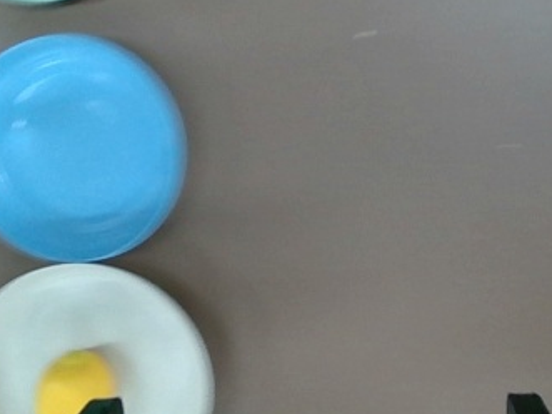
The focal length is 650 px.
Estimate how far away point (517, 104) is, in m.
0.560
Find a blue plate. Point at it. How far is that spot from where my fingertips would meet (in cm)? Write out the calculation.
Where the fingertips would meet: at (316, 408), depth: about 16.4 cm
Blue plate: at (67, 136), depth: about 56.7 cm
Ahead = object depth - fingertip depth = 56.7 - 16.4 = 40.3 cm
Right of the fingertips: about -24.7 cm
Down from the fingertips: about -9.2 cm
Distance = sqrt(ahead^2 + right^2 + down^2) = sqrt(40.3^2 + (-24.7)^2 + (-9.2)^2) = 48.2 cm
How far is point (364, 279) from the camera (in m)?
0.588
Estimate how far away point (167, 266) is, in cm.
59.3
